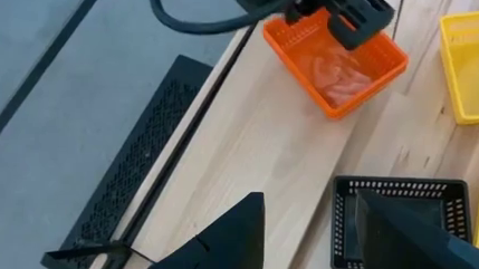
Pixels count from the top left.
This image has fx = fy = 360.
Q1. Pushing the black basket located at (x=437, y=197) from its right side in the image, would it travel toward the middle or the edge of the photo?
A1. the middle

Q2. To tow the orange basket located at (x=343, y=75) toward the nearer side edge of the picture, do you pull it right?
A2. yes

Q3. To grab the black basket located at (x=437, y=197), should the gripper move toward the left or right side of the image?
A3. right

